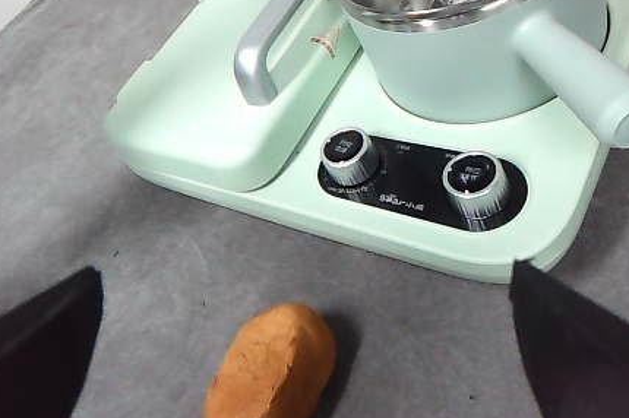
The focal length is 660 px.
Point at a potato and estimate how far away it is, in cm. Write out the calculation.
Position in the image: (271, 385)
Opposite edges: (223, 362), (317, 409)
Span in the image = √((317 - 223)² + (409 - 362)²) = 105 px
True span ≈ 6.0 cm
Depth = focal length · true span / span in the image = 660 · 6.0 / 105 = 37.7 cm
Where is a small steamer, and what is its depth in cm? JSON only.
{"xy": [484, 28], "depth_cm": 35.2}
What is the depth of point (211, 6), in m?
0.573
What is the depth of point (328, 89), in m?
0.473
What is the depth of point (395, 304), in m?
0.411
